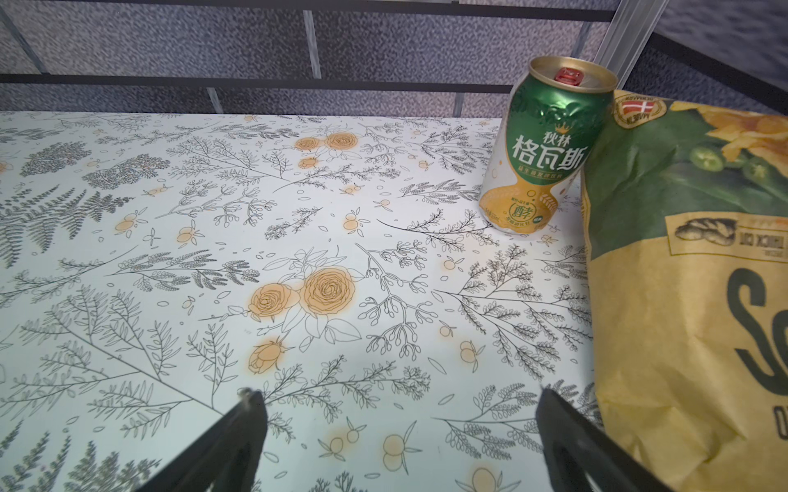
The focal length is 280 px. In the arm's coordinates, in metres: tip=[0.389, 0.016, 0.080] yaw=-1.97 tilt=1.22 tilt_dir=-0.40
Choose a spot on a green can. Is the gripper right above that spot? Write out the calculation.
Green can: pixel (562, 98)
Going straight down, the gripper lands at: (396, 447)
Gap right in the image ~ 0.099 m
Gap up in the image ~ 0.155 m
Image right, in the arm's axes = (cos(yaw), sin(yaw)) = (cos(-1.97), sin(-1.97)) = (-0.389, -0.921)
Image up, in the arm's axes = (-sin(yaw), cos(yaw)) = (0.921, -0.389)
Move = gap right * image right + gap up * image up = 0.099 * (-0.389, -0.921) + 0.155 * (0.921, -0.389) = (0.104, -0.151) m
Goal = tip + move = (0.389, 0.016) + (0.104, -0.151) = (0.493, -0.135) m
Length of the move = sqrt(0.104**2 + (-0.151)**2) = 0.183 m
Lined up (within 0.02 m)? 0.183 >= 0.02, so no
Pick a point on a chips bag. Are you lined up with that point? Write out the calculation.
Chips bag: pixel (685, 175)
Going straight down, the gripper lands at: (396, 447)
Gap right in the image ~ 0.157 m
Gap up in the image ~ 0.106 m
Image right, in the arm's axes = (cos(yaw), sin(yaw)) = (cos(-1.97), sin(-1.97)) = (-0.389, -0.921)
Image up, in the arm's axes = (-sin(yaw), cos(yaw)) = (0.921, -0.389)
Move = gap right * image right + gap up * image up = 0.157 * (-0.389, -0.921) + 0.106 * (0.921, -0.389) = (0.037, -0.186) m
Goal = tip + move = (0.389, 0.016) + (0.037, -0.186) = (0.426, -0.170) m
Length of the move = sqrt(0.037**2 + (-0.186)**2) = 0.190 m
Lined up (within 0.02 m)? 0.190 >= 0.02, so no
